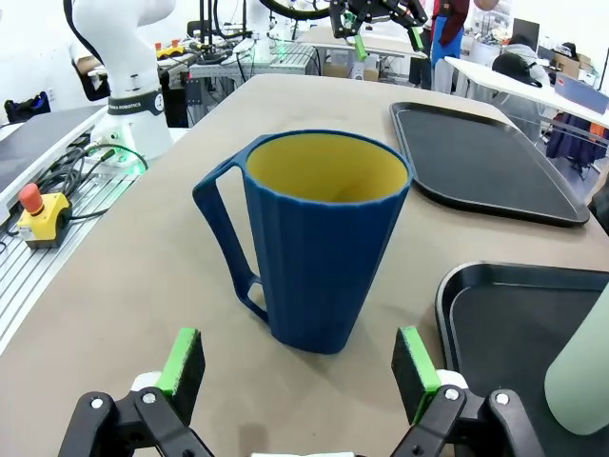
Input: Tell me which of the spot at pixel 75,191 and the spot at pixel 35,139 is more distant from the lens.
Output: The spot at pixel 35,139
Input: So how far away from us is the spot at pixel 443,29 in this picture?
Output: Roughly 2.766 metres
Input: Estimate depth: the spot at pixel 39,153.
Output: Roughly 0.624 metres
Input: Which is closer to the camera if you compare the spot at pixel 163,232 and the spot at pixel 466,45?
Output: The spot at pixel 163,232
